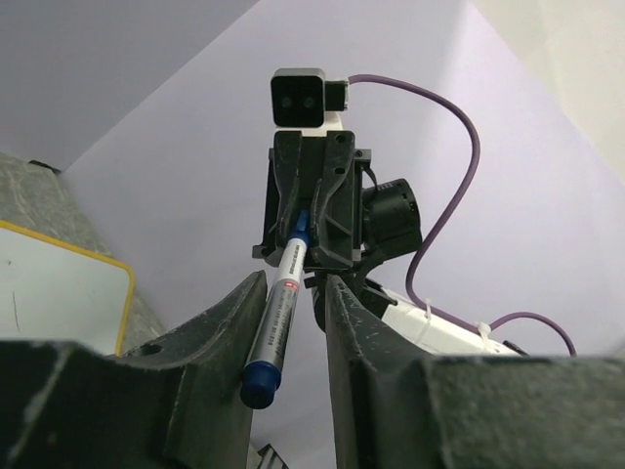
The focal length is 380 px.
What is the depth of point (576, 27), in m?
0.778
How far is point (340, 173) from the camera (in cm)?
26.2
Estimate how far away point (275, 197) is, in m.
0.276
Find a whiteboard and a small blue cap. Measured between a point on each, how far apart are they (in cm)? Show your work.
Whiteboard: at (63, 292), depth ≈ 37.2 cm
Small blue cap: at (261, 375), depth ≈ 9.5 cm
Difference across the image ≈ 23.2 cm
Depth difference = 37.2 - 9.5 = 27.7 cm
Straight-line distance = √(difference across the image² + depth difference²) = √(23.2² + 27.7²) = 36.1 cm
